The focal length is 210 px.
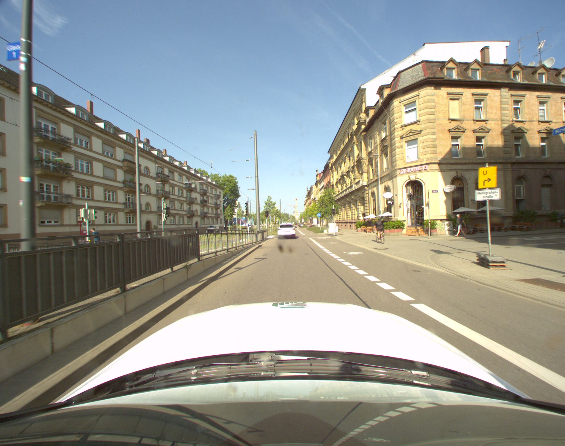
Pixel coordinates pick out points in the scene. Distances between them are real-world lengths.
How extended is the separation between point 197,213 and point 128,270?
57252 mm

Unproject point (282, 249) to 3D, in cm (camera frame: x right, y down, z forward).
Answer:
(-22, 157, 1205)

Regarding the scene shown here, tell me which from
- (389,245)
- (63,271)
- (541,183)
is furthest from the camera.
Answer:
(541,183)

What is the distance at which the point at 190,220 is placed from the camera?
52.4 meters

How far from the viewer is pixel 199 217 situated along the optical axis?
2271 inches

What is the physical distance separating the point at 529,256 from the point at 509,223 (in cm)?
1603

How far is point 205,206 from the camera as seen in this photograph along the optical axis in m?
61.0

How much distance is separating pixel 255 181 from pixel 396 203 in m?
13.6

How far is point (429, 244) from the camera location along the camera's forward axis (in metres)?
12.2

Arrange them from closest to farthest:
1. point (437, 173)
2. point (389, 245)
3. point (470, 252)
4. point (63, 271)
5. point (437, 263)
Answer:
1. point (63, 271)
2. point (437, 263)
3. point (470, 252)
4. point (389, 245)
5. point (437, 173)

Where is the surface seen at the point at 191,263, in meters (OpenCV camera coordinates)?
(-2.45, 1.08, 5.47)

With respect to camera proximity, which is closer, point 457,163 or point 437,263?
point 437,263

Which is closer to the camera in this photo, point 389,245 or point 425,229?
point 389,245

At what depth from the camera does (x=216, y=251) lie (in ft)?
25.4

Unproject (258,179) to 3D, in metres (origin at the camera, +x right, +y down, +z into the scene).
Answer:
(-2.52, -3.71, 19.00)

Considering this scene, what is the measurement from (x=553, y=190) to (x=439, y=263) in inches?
951

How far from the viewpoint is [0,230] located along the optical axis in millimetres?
18470

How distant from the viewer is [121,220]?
3136 centimetres

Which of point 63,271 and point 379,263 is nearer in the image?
point 63,271

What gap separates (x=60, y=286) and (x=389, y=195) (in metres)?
22.9

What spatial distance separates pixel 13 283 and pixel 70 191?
3174 cm

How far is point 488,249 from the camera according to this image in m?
9.61

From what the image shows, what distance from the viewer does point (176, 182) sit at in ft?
153
